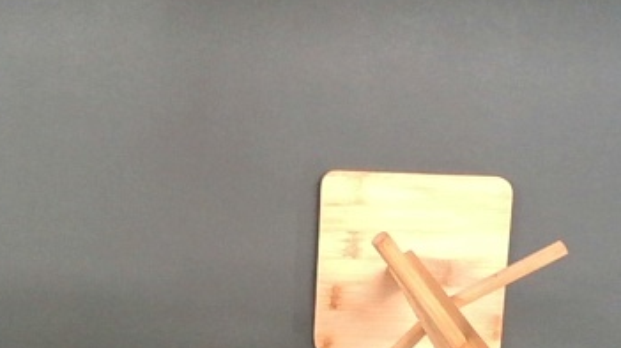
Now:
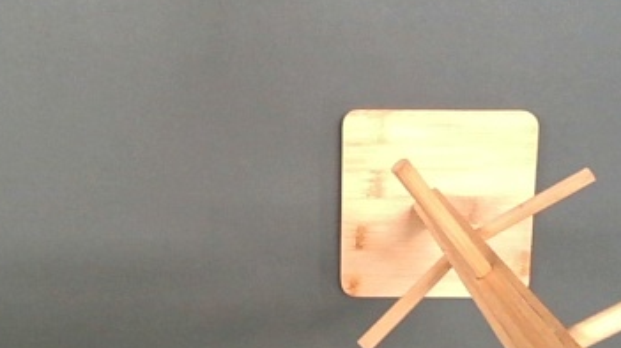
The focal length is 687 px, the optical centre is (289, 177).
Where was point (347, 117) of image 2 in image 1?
[326, 177]
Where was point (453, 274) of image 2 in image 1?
[428, 341]
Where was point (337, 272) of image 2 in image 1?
[310, 331]
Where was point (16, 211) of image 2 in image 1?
out of view
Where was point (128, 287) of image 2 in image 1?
[99, 340]
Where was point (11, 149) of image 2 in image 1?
out of view
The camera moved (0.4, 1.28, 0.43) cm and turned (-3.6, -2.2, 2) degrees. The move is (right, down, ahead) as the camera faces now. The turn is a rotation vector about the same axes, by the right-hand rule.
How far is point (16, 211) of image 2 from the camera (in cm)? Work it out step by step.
Same point in image 1: out of view, so can't triangulate
Estimated depth ≈ 59.9 cm
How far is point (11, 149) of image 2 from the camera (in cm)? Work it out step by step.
Same point in image 1: out of view, so can't triangulate
Estimated depth ≈ 59.1 cm
